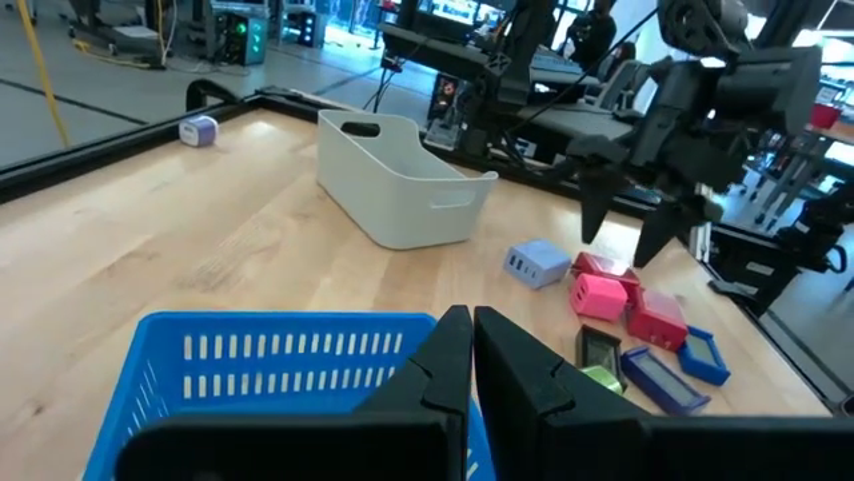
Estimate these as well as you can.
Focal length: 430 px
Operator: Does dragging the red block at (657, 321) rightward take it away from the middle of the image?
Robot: Yes.
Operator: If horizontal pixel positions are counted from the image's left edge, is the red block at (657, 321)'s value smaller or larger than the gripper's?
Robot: Larger.
